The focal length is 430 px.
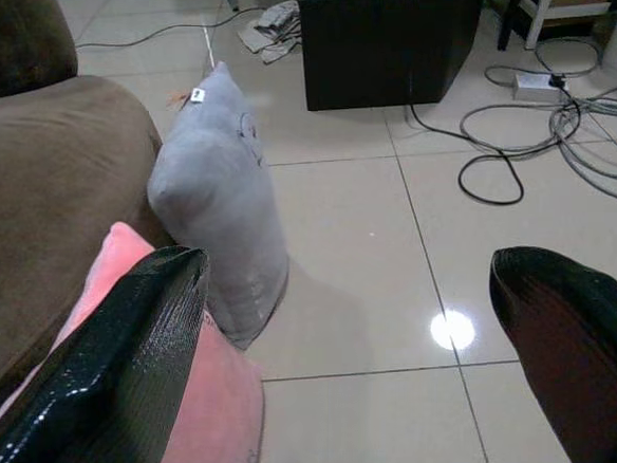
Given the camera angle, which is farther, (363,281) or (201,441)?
(363,281)

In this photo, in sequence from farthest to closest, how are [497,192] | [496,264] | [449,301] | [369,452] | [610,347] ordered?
[497,192]
[449,301]
[369,452]
[496,264]
[610,347]

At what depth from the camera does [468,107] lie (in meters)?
1.159

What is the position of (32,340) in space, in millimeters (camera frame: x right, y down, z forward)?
(-256, 101, 405)

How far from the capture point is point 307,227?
0.913 m

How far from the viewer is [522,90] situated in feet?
3.788

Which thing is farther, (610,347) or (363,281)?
(363,281)

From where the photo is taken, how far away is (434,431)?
0.635 m

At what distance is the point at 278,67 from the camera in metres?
1.372

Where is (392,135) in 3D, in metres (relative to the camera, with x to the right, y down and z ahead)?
(0.216, -0.246, 1.097)

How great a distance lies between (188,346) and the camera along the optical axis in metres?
0.090

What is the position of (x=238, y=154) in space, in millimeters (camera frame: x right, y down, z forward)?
(-93, -101, 571)

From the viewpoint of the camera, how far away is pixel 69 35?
69.0 cm

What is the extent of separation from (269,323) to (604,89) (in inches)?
44.28

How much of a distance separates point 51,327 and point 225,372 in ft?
0.617

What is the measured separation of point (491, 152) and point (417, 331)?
1.731 ft

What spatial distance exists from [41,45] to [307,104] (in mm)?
665

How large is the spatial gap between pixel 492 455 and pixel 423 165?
624 millimetres

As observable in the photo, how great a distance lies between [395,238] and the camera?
87.8cm

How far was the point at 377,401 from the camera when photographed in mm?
670

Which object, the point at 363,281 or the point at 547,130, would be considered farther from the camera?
the point at 547,130

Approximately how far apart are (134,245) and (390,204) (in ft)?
2.013

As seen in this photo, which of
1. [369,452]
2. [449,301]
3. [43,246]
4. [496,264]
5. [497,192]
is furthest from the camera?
[497,192]
